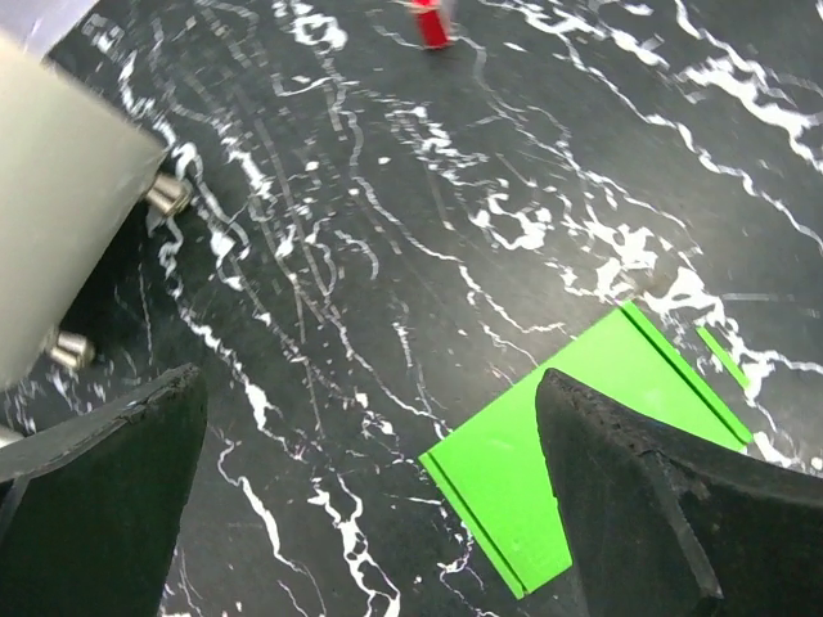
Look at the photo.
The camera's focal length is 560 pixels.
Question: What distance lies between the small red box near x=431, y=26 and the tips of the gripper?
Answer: 0.259 m

